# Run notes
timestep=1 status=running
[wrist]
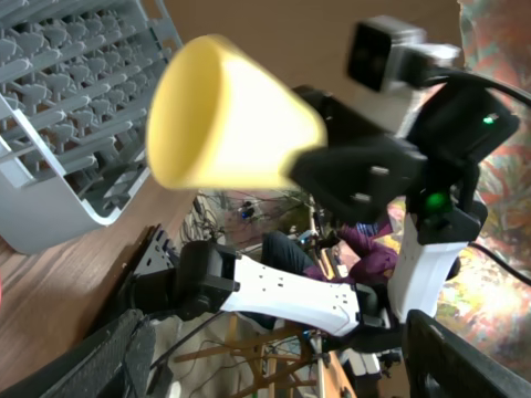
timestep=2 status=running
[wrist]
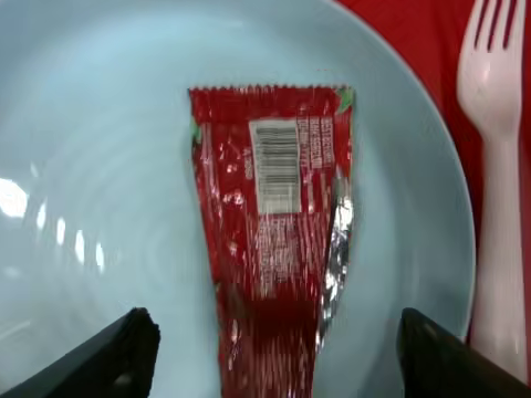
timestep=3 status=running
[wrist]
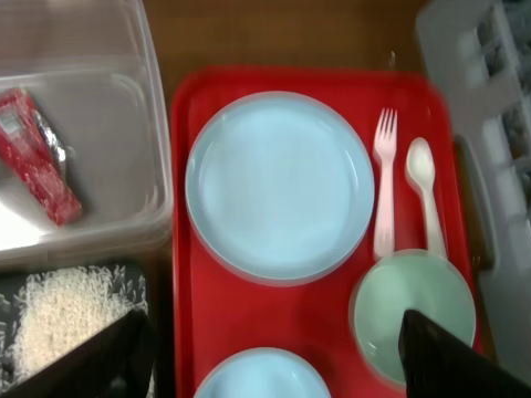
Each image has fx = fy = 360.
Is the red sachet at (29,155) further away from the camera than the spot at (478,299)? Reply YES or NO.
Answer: NO
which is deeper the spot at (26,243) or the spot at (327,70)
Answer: the spot at (327,70)
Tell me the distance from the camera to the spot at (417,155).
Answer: 0.389 m
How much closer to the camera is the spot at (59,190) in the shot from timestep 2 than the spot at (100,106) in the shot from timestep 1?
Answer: 0.331 m
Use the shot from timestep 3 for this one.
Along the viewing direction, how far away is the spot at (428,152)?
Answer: 0.392 m
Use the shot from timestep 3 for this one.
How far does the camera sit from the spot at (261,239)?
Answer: 0.357 m
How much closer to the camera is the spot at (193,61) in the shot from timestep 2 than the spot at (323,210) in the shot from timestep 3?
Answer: 0.236 m
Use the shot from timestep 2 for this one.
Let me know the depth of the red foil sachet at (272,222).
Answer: 0.123 m
